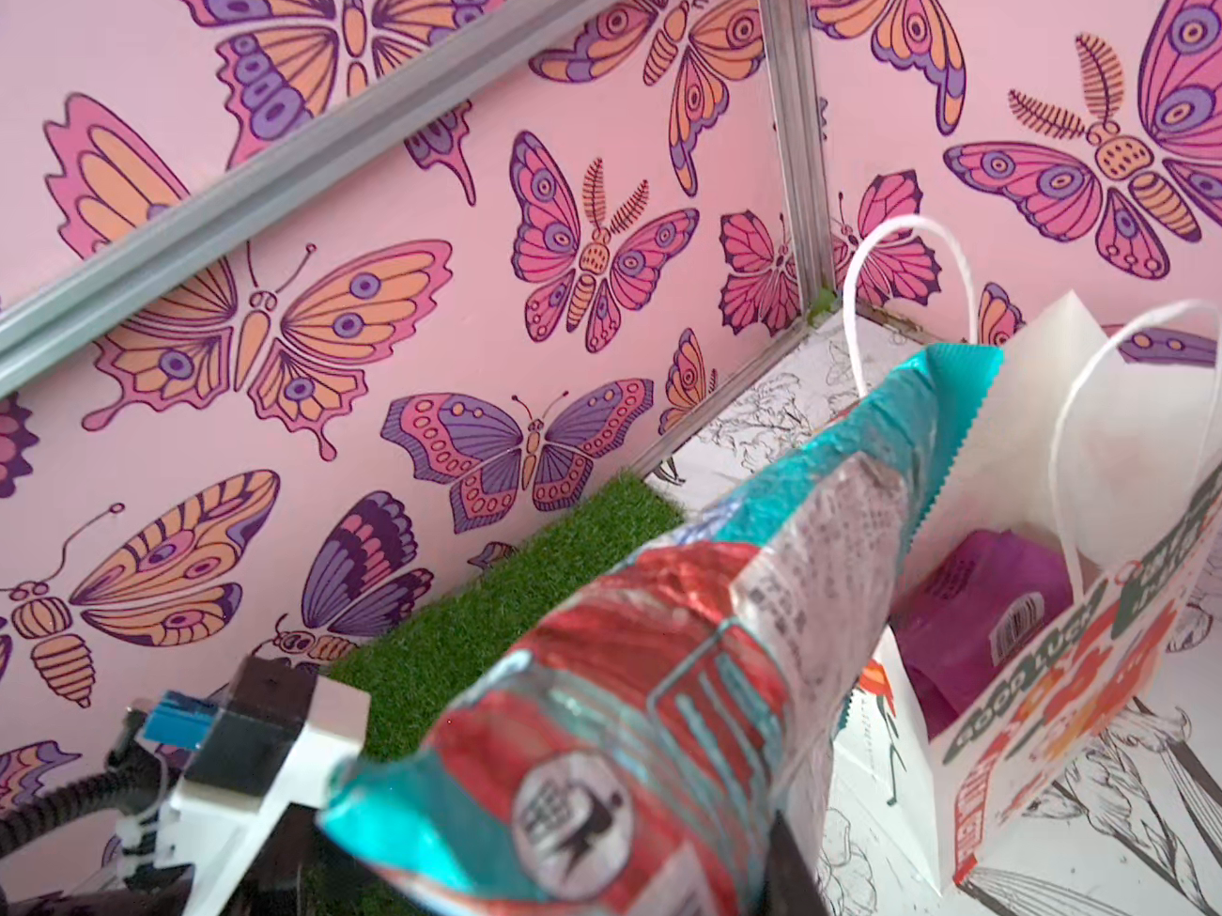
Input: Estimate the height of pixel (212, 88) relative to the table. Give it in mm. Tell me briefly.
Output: Relative to the table, the height of pixel (212, 88) is 432 mm.
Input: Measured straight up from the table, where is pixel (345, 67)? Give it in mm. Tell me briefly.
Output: Measured up from the table, pixel (345, 67) is at 408 mm.
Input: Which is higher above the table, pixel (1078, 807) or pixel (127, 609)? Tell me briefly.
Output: The one that's higher is pixel (127, 609).
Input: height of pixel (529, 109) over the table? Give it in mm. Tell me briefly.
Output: Measured up from the table, pixel (529, 109) is at 329 mm.
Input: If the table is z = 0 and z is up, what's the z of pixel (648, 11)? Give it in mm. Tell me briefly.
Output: Relative to the table, the height of pixel (648, 11) is 340 mm.
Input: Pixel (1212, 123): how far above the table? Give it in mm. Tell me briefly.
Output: Relative to the table, the height of pixel (1212, 123) is 235 mm.
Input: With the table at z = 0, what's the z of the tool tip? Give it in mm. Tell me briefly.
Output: The fingertips are 406 mm off the table.
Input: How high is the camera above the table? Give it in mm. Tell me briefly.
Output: The camera is 507 mm above the table.
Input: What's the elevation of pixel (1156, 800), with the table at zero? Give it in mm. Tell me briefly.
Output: Pixel (1156, 800) is 0 mm above the table.
